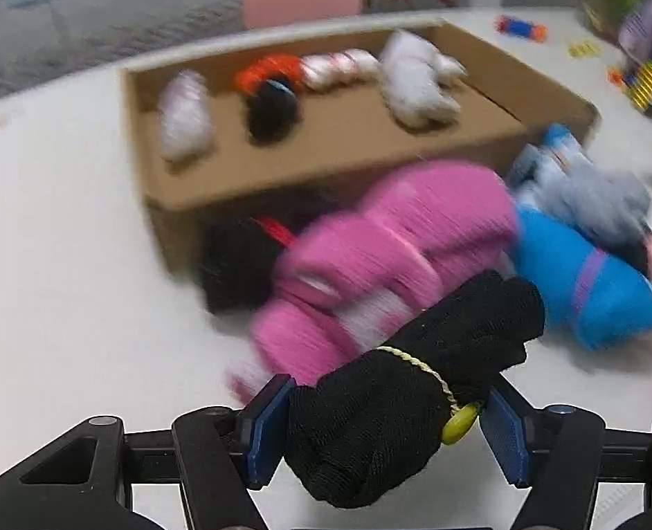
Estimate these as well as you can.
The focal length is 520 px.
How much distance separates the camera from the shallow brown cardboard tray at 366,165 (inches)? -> about 11.2 inches
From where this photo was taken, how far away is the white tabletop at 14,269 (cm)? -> about 28.9 centimeters
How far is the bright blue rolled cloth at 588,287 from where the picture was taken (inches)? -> about 8.6 inches
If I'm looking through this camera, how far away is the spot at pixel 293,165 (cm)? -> about 35.5 centimeters
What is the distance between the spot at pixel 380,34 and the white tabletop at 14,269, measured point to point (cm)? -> about 38.2 centimeters
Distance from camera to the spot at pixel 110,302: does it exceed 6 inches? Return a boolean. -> true
